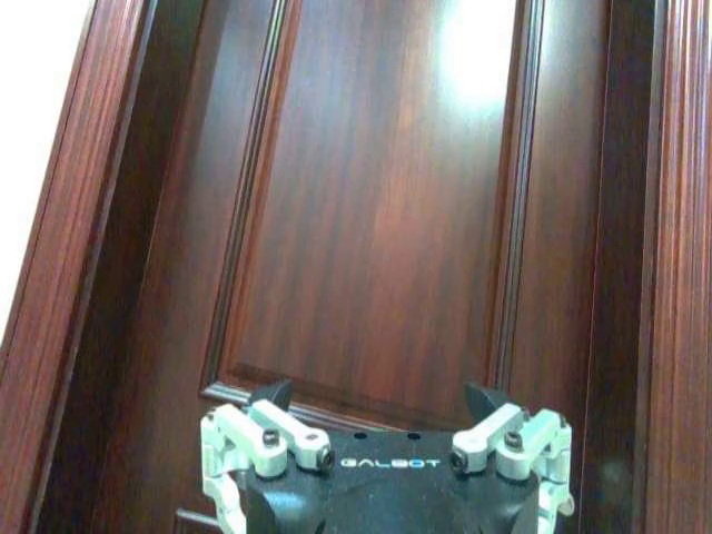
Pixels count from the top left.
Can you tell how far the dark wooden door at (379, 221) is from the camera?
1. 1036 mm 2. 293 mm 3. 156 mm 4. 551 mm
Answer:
4
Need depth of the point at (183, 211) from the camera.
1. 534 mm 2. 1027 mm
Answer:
1
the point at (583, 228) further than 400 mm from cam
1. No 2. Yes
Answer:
2
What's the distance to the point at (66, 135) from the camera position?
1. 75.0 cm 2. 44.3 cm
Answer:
2
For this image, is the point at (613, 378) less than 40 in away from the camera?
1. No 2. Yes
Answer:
2
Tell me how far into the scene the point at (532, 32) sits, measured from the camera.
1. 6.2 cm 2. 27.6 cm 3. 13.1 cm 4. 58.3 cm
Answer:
4
